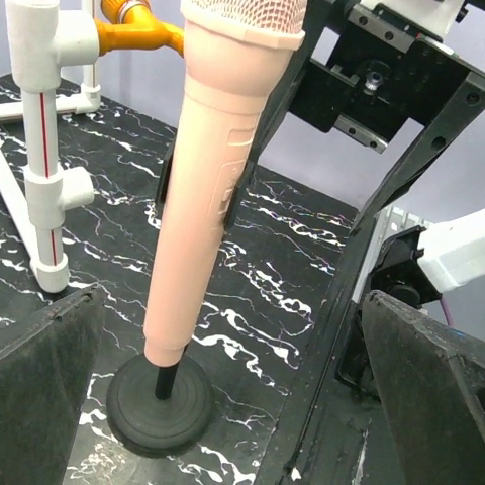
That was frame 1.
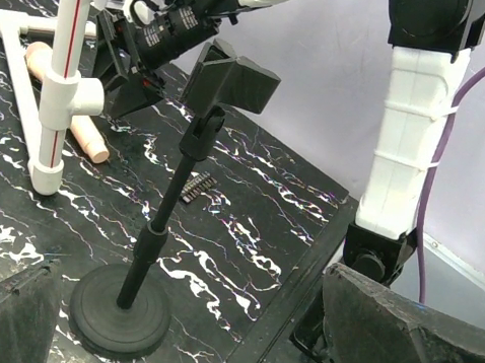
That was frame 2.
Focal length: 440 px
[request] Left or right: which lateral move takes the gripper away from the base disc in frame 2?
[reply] right
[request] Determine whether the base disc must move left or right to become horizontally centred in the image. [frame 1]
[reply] right
